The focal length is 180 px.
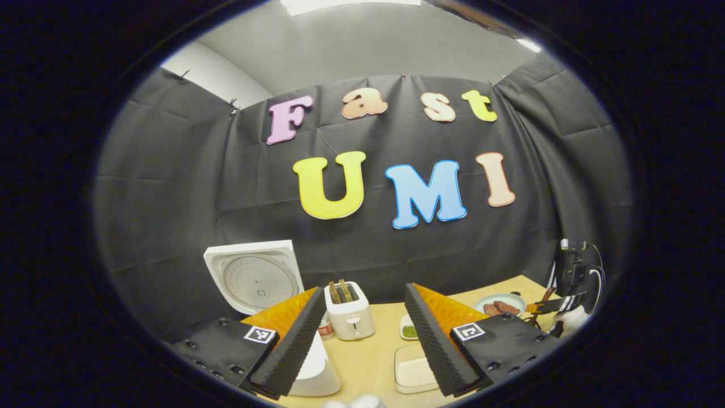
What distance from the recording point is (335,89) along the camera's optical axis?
0.91 metres

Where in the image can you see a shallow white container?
(410, 374)

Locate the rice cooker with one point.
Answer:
[306, 368]

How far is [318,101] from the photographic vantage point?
0.91 meters

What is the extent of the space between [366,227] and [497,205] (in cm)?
68.3

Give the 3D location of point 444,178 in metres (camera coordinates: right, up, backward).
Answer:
(0.398, 0.154, -0.795)

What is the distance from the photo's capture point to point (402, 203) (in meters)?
0.81

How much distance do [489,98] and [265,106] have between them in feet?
5.03

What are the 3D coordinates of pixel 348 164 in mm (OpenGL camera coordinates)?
(-67, 228, -845)

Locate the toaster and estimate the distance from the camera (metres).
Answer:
(351, 317), 0.452 metres

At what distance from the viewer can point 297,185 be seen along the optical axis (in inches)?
33.55

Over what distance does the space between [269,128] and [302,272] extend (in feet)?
3.13

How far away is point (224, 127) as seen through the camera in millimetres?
841

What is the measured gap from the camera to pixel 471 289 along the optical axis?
28.46 inches

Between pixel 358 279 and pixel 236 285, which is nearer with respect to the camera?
pixel 236 285

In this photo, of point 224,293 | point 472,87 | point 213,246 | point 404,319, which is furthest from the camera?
point 472,87

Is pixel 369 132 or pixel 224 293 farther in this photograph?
pixel 369 132

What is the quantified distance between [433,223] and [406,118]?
63.4 cm

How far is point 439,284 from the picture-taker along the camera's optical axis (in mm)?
754

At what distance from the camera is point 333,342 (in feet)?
1.50
